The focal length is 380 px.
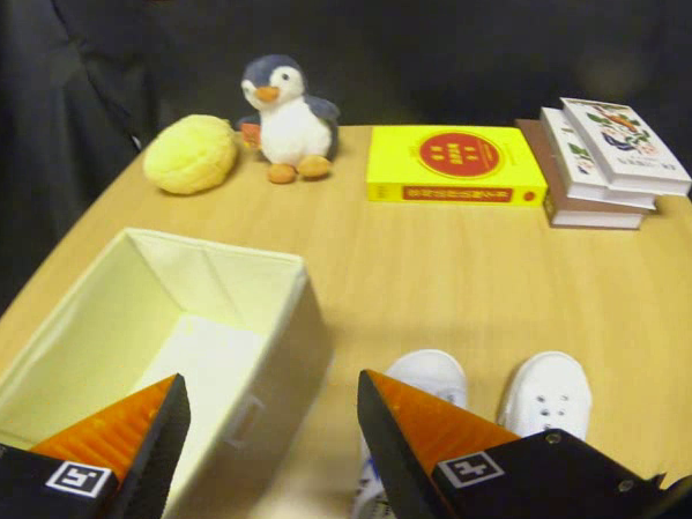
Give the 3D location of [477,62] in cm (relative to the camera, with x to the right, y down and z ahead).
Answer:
(27.9, -41.8, 61.4)

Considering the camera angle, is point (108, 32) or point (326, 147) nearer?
point (326, 147)

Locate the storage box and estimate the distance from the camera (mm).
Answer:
(162,338), 371 mm

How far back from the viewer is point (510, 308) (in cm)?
39.0

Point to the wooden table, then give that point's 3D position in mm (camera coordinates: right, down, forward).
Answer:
(461,279), at (135, 28, 427)

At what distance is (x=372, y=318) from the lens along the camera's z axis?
402 mm

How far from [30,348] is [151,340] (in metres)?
0.152

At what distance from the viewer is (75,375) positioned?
0.256m

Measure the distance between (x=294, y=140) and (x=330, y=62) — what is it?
0.299 meters

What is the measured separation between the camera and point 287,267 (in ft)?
0.824

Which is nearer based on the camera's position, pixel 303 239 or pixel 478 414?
pixel 478 414

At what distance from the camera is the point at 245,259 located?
26.0cm

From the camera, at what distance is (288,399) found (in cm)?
26.6

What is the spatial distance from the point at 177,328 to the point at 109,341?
98mm

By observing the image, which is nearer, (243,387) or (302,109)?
(243,387)

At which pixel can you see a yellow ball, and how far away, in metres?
(191, 154), 0.537 metres

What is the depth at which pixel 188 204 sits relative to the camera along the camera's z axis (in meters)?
0.596

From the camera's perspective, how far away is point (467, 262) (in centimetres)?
44.2

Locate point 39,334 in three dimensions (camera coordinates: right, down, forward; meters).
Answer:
(-0.230, 0.076, 0.218)

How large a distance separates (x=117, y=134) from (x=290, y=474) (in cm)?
109.0
